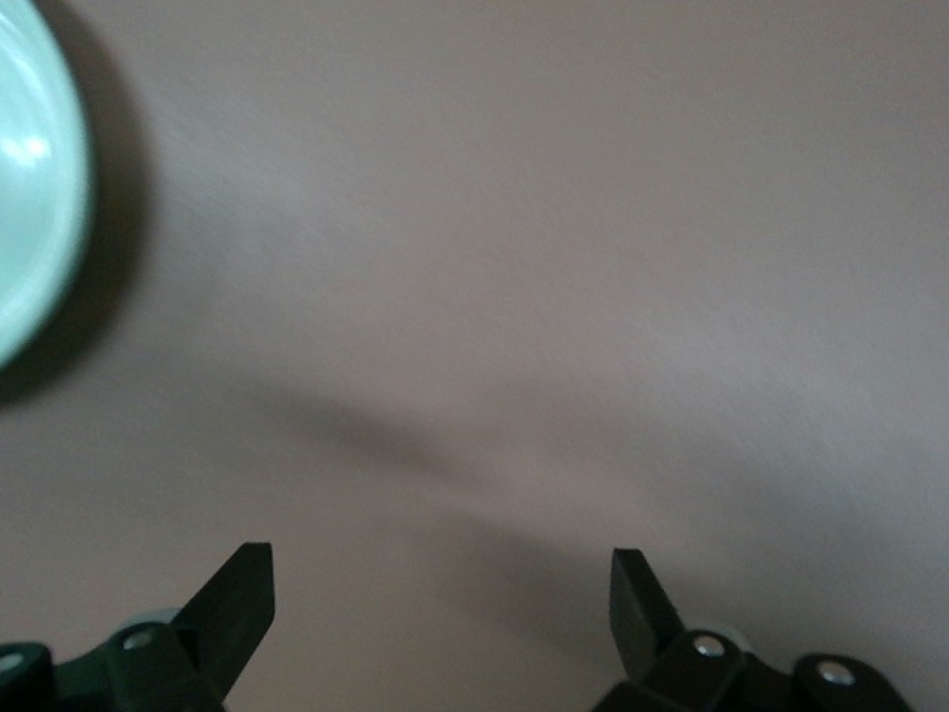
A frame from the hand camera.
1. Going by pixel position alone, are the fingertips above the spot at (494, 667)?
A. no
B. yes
B. yes
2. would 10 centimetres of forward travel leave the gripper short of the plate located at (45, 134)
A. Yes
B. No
B. No
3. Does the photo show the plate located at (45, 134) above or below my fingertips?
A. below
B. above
B. above
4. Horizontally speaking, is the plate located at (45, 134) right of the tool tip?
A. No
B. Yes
A. No
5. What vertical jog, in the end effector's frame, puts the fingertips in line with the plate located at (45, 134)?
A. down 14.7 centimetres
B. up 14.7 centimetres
B. up 14.7 centimetres
